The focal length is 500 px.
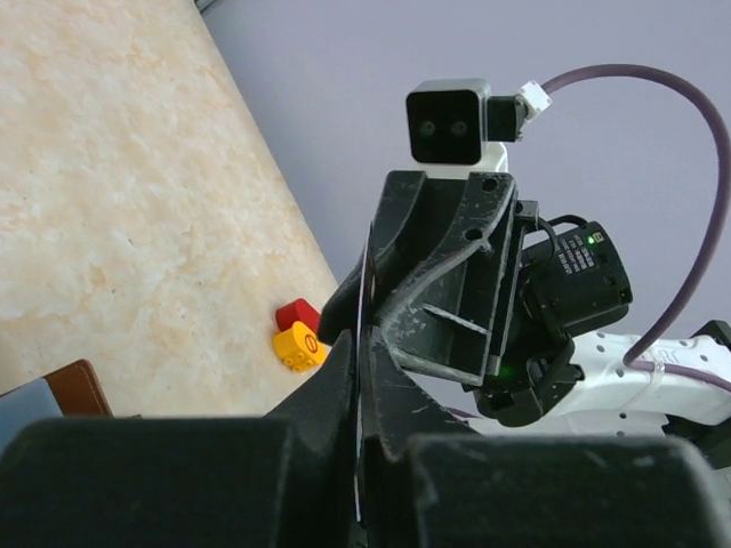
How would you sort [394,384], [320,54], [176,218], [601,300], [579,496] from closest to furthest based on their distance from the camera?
1. [579,496]
2. [394,384]
3. [601,300]
4. [176,218]
5. [320,54]

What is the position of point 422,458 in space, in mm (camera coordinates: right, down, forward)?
(4, 13, 34)

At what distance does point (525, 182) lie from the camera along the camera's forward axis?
732 mm

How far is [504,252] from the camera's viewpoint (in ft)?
0.78

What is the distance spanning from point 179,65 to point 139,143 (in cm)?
20.8

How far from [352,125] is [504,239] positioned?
2.000 feet

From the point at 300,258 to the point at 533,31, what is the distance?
1.518 feet

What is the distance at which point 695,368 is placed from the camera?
0.40m

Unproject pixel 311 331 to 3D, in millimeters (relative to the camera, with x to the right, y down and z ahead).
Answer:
(-65, 68, 587)

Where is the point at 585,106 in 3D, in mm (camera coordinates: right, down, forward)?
(308, -235, 691)

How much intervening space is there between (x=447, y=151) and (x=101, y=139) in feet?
1.18

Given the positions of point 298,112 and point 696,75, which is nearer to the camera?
point 696,75

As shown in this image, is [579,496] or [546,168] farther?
[546,168]

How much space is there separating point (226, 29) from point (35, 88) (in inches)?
19.14

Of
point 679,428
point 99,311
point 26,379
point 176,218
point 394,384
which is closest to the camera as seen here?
point 394,384

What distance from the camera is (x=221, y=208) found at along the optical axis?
23.58 inches

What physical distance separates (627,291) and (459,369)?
0.13 metres

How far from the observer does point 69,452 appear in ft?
0.11

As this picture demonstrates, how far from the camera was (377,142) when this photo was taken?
0.79 metres

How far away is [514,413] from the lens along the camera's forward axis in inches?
13.48

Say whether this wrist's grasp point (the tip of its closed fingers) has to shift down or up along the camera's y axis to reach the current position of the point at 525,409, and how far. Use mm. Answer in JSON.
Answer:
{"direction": "down", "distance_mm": 74}

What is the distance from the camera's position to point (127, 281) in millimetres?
419

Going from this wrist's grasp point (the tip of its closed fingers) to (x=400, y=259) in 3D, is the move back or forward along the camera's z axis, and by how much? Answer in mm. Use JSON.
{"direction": "forward", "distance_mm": 74}

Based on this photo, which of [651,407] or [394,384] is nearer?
[394,384]

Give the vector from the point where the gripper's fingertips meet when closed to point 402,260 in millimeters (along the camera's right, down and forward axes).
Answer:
(18, -25, 74)

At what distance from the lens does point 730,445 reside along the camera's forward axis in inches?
16.82

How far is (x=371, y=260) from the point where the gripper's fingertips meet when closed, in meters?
0.06
